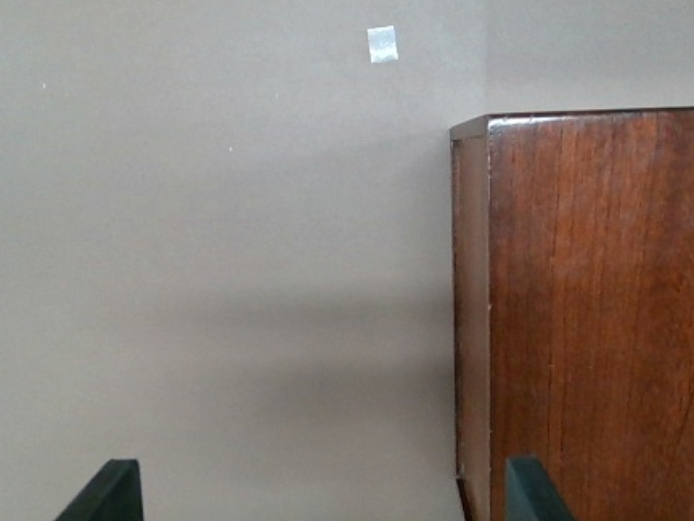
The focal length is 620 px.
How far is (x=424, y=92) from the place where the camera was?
21.82 inches

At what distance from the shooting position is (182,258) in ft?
1.93

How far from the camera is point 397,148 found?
22.18 inches

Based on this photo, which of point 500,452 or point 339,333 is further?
point 339,333

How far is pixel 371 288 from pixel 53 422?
347 mm

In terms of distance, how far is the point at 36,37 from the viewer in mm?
561

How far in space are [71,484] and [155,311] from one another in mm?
206

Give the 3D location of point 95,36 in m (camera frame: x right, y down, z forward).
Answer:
(-0.228, -0.203, 0.558)

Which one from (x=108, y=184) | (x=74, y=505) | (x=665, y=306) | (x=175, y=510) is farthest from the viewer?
(x=175, y=510)

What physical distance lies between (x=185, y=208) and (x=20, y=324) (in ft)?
0.67

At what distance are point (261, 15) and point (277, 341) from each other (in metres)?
0.30

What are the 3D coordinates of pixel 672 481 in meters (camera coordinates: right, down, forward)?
(0.201, 0.137, 0.383)

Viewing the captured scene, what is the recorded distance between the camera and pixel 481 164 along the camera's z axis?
1.262 ft

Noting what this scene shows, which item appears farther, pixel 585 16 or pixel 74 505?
pixel 585 16

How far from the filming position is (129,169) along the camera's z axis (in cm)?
57.7

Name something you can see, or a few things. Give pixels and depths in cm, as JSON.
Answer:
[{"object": "mahogany box", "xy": [664, 344], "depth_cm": 36.9}]

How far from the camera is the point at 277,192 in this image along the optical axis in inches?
22.62

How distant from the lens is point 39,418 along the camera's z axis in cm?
62.3
